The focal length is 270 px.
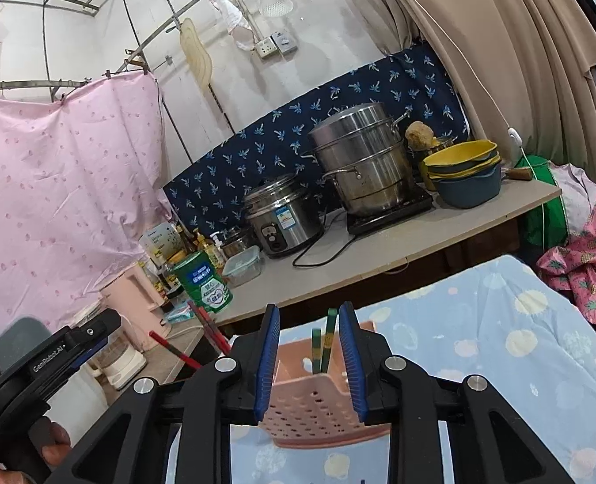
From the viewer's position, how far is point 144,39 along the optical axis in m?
1.07

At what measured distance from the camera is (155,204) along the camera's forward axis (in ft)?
3.99

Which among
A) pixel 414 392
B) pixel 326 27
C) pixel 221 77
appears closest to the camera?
pixel 414 392

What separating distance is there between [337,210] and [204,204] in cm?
65.1

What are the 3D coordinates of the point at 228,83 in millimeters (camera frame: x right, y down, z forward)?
(-347, -772, 1149)

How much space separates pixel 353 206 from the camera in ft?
2.75

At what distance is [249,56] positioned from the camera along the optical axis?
42.75 inches

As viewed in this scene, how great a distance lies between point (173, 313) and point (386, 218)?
0.78m

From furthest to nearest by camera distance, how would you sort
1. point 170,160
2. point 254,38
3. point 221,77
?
point 170,160, point 221,77, point 254,38

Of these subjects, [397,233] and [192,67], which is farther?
[192,67]

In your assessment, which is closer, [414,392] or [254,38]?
[414,392]

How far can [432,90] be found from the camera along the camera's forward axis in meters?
0.85

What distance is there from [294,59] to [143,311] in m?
1.19

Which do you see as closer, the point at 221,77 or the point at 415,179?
the point at 415,179

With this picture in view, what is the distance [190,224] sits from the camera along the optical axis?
136.1 cm

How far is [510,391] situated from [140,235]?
1.37m

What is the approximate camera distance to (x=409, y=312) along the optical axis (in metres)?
0.46

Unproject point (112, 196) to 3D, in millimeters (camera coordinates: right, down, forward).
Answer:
(-811, -200, 986)

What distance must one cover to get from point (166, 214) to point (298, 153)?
0.75 meters

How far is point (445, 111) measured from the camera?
85.4 centimetres

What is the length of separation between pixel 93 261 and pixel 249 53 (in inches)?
44.58

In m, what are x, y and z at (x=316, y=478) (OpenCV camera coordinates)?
(0.018, 0.288, 0.240)

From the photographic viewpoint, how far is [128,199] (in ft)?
3.46
